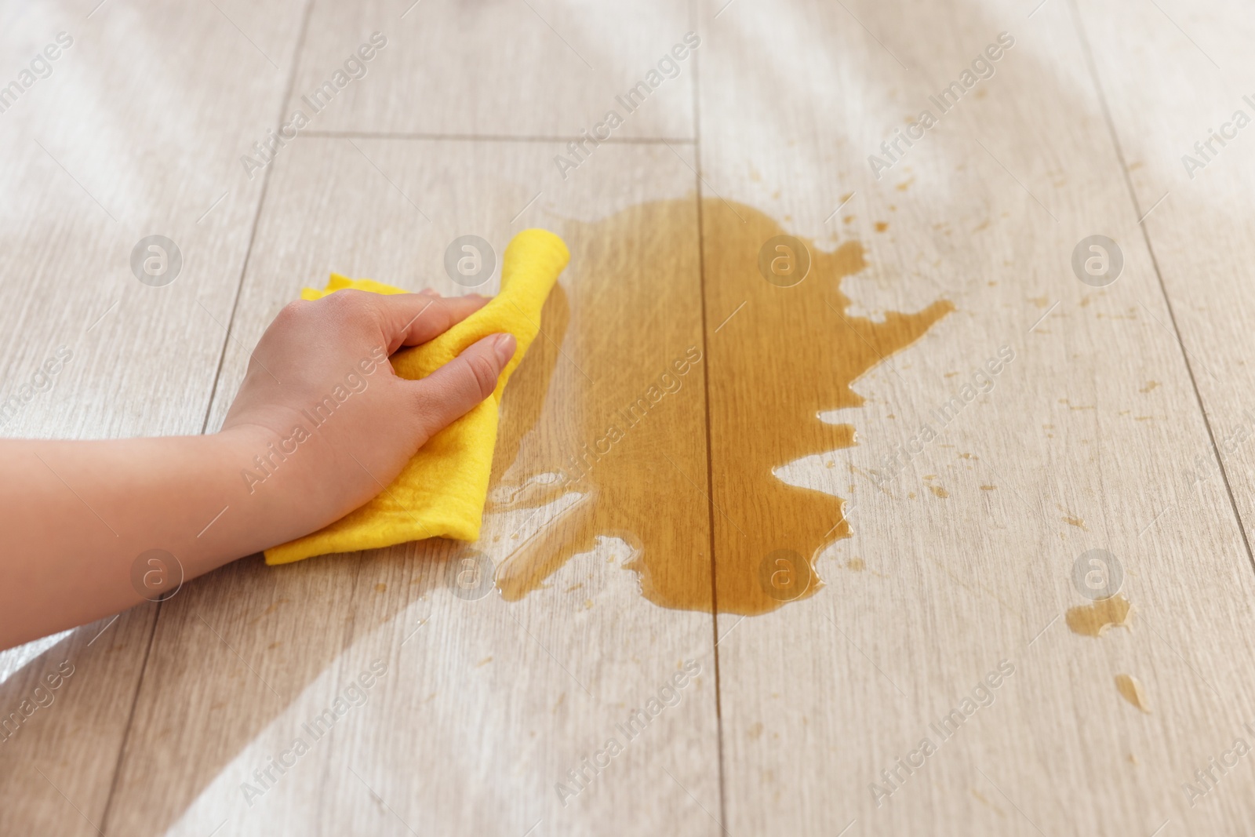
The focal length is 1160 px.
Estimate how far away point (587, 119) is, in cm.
68.0
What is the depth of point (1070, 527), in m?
0.524
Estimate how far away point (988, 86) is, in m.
0.702
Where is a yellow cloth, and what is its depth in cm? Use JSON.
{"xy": [462, 443], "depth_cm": 52.2}
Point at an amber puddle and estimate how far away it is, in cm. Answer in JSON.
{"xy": [654, 414], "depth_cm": 56.0}
